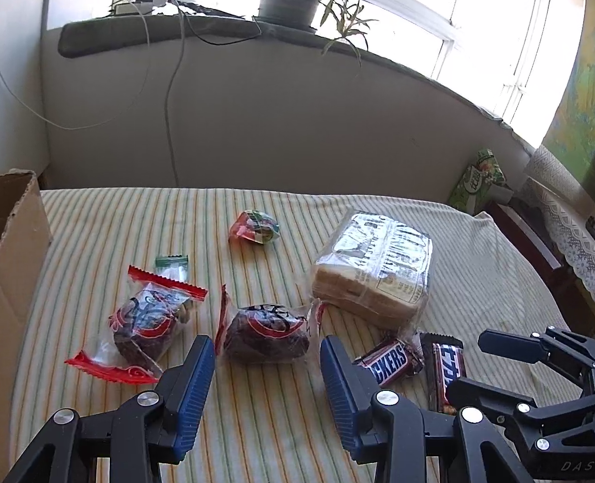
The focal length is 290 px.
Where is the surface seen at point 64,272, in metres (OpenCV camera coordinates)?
(-0.173, 0.019, 0.168)

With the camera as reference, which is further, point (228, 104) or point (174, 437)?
point (228, 104)

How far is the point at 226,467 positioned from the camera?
0.368 feet

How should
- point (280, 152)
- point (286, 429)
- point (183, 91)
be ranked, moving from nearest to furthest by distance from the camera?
1. point (286, 429)
2. point (183, 91)
3. point (280, 152)

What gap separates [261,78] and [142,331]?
549 mm

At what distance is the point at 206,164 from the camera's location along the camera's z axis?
0.615 m

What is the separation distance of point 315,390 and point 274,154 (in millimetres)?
570

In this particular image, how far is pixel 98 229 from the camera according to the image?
0.687 ft

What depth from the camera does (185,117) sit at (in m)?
0.533

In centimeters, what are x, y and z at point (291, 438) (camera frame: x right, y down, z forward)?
(-0.1, 10.7, 13.5)

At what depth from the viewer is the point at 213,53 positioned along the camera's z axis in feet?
1.526

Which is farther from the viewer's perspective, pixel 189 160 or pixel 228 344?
pixel 189 160

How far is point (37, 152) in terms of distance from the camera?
0.414m

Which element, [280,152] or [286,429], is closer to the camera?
[286,429]

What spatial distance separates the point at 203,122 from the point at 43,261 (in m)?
0.466

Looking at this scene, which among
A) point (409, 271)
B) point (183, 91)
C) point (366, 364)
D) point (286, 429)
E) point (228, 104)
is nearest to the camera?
point (286, 429)

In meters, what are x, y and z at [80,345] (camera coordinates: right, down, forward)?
(-0.131, 0.062, 0.134)

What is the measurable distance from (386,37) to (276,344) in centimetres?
161.6

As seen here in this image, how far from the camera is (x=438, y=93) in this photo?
2.145 feet

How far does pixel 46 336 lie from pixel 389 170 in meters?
0.813

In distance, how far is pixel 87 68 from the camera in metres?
0.392

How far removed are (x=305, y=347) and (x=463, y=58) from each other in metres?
1.961

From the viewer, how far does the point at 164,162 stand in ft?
1.904
